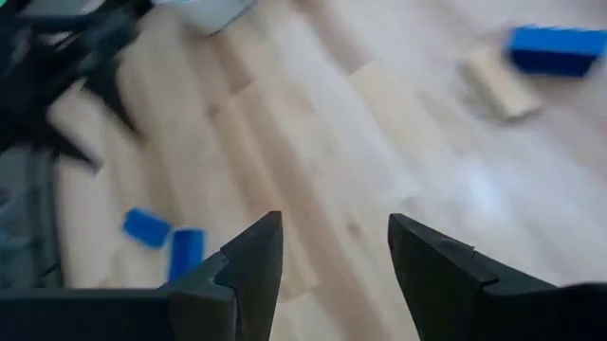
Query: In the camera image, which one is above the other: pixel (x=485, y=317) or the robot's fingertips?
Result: The robot's fingertips appear above pixel (x=485, y=317) in the camera image.
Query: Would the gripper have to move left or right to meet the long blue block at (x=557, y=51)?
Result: To line up with the long blue block at (x=557, y=51), the gripper must shift right.
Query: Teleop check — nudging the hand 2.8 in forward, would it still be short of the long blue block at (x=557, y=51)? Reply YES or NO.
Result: YES
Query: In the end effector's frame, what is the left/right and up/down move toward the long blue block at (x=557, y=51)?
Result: Aligning the claw with the long blue block at (x=557, y=51) in the end effector's frame takes 7.2 in to the right and 2.4 in up.
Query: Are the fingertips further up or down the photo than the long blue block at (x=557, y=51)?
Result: In the photo, the fingertips appear further down.
